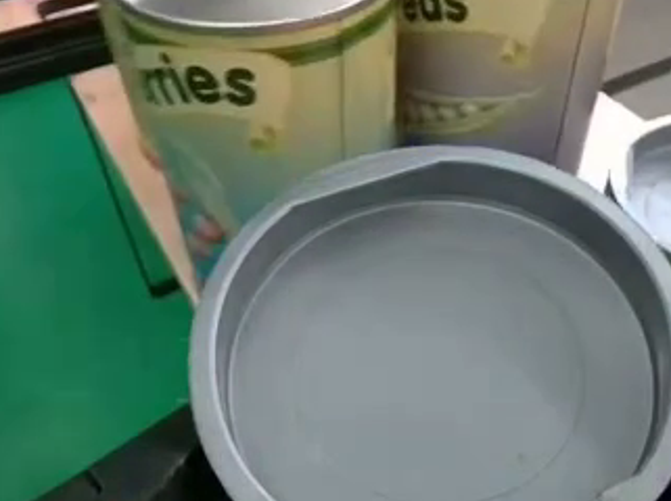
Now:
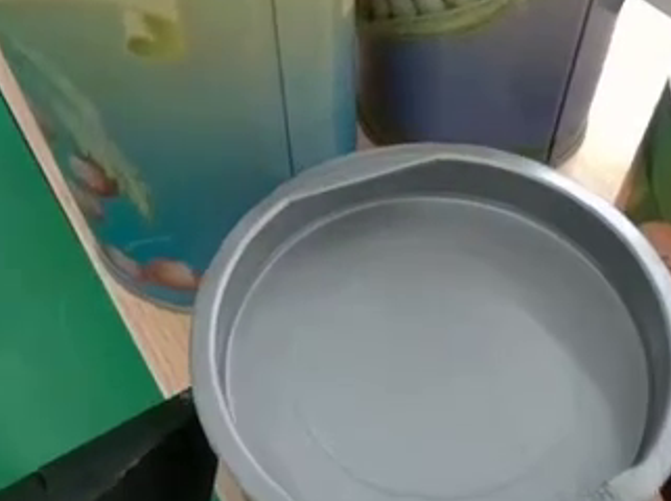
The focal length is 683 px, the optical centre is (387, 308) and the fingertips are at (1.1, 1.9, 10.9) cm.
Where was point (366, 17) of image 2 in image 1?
[403, 121]
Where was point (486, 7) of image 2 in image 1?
[486, 117]
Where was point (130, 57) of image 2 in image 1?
[249, 150]
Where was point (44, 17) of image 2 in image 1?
[199, 126]
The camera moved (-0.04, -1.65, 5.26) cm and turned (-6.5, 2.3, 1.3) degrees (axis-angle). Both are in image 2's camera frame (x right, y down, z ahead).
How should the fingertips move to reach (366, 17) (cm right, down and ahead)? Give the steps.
Same point in image 1: (403, 121)
Lens distortion: small
Without the rotation = (403, 121) rotated by (6.5, -2.3, -1.3) degrees = (370, 35)
Shift in y = 35 − 17 = 18 px
Pixels from centre = 35 − 308 = -273 px
Depth = (focal length × move down − pixels from centre × move ahead) ÷ shift = (683 × (-1.65) − (-273) × 5.26) ÷ 18 = (-1126.95 − (-1435.98)) ÷ 18 = 309.03 ÷ 18 = 17.2 cm
Right of the camera = (x − centre x) × depth ÷ focal length = (366 − 387) × 17.2 ÷ 683 = -0.5 cm
Down from the camera = (y − centre y) × depth ÷ focal length = (17 − 308) × 17.2 ÷ 683 = -7.3 cm
From the fingertips = (right, down, depth) − fingertips = (-0.5, -7.3, 17.2) − (1.1, 1.9, 10.9) = (-1.6, -9.2, 6.3) cm
Would the fingertips close on that exact spot? no
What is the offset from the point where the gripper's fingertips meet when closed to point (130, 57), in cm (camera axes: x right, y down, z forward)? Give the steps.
Same point in image 1: (249, 150)
Lens distortion: small
Without the rotation = (249, 150) rotated by (6.5, -2.3, -1.3) degrees = (210, 68)
Shift in x = 210 − 130 = 80 px
Pixels from centre = 210 − 387 = -177 px
Depth = (focal length × move right − pixels from centre × move ahead) ÷ shift = (683 × (-0.04) − (-177) × 5.26) ÷ 80 = (-27.32 − (-931.02)) ÷ 80 = 903.7 ÷ 80 = 11.3 cm
Right of the camera = (x − centre x) × depth ÷ focal length = (130 − 387) × 11.3 ÷ 683 = -4.3 cm
Down from the camera = (y − centre y) × depth ÷ focal length = (57 − 308) × 11.3 ÷ 683 = -4.2 cm
From the fingertips = (right, down, depth) − fingertips = (-4.3, -4.2, 11.3) − (1.1, 1.9, 10.9) = (-5.4, -6.1, 0.4) cm
Would the fingertips close on that exact spot? no
